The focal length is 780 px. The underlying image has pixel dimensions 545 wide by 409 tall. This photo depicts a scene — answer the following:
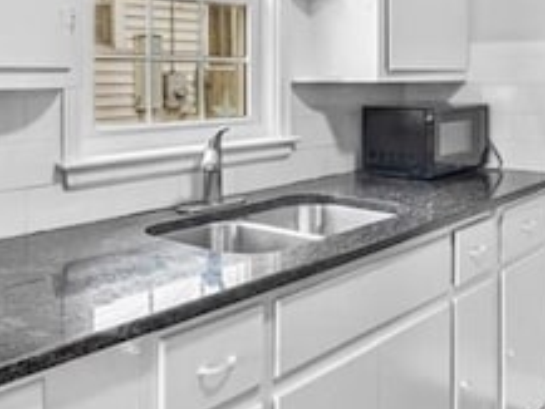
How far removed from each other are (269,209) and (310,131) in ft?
1.66

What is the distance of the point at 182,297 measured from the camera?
143 cm

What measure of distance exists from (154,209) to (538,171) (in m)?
1.58

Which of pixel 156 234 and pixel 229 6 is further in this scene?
pixel 229 6

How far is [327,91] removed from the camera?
291 cm

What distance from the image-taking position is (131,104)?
2.28 meters

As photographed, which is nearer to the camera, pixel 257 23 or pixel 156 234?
pixel 156 234

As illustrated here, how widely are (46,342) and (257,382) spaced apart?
0.55 m

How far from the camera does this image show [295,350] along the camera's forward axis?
1.71 metres

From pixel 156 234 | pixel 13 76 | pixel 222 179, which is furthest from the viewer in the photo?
pixel 222 179

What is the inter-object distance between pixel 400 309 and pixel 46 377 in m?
1.10

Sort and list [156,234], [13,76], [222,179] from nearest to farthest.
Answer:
1. [13,76]
2. [156,234]
3. [222,179]

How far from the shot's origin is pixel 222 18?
8.44ft

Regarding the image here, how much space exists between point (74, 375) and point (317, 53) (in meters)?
1.77

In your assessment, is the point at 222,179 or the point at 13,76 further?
the point at 222,179

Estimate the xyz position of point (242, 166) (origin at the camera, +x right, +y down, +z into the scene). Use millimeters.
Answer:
(-104, -128, 2559)

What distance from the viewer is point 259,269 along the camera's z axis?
161cm

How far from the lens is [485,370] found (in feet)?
8.46

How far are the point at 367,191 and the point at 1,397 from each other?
1.68m

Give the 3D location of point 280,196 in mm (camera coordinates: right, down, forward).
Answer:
(18, -30, 2496)

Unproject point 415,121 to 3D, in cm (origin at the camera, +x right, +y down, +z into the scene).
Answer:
(50, -30, 279)

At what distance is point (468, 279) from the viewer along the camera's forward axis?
2.42 meters

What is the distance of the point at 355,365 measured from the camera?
1911 mm
